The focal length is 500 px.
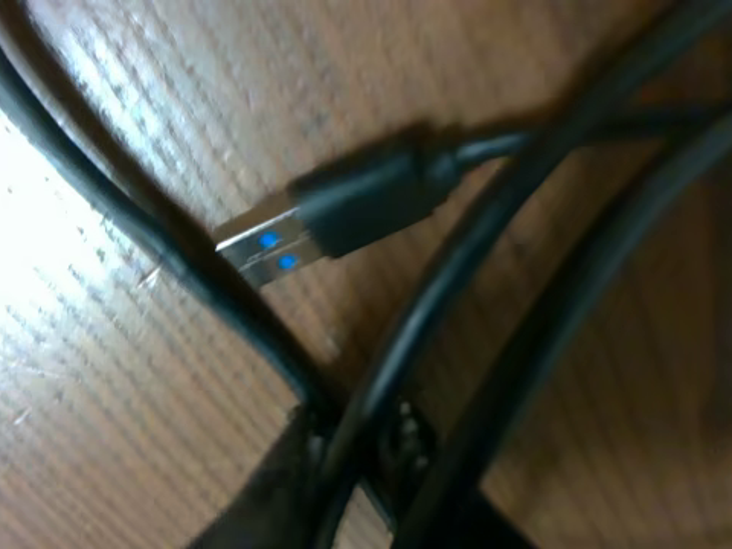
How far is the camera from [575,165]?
0.079 m

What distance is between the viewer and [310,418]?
0.296ft

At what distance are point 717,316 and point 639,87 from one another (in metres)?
0.047

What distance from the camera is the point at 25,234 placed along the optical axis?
7.7cm

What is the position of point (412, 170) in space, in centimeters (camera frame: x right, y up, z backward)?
(0.7, 1.5, -7.4)

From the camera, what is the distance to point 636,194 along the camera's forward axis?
7.4 cm

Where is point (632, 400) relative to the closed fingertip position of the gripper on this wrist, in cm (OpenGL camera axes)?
(5.7, 1.0, -0.4)

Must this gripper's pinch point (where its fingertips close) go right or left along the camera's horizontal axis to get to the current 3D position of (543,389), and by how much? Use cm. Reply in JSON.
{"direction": "right", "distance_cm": 3.8}

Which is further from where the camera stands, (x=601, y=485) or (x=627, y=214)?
(x=601, y=485)

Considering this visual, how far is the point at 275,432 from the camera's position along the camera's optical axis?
96 mm

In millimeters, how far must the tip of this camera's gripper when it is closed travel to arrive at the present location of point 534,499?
45

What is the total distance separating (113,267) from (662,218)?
0.092m

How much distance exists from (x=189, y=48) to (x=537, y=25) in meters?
0.049

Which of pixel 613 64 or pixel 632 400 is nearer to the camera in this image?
pixel 613 64

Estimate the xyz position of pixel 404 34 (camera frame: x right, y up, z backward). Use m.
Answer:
(0.005, 0.034, -0.070)

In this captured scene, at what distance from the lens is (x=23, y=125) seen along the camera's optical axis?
0.225 ft

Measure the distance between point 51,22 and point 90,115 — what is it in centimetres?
1.3

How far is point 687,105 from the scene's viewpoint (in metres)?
0.076

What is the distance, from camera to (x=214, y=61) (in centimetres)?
6.9

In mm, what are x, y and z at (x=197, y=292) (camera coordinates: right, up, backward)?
(-28, -3, -81)

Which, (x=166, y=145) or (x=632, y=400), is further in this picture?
(x=632, y=400)

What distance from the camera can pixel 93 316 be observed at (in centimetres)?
8.3

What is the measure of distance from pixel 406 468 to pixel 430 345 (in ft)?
0.068

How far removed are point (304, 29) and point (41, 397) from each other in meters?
0.080
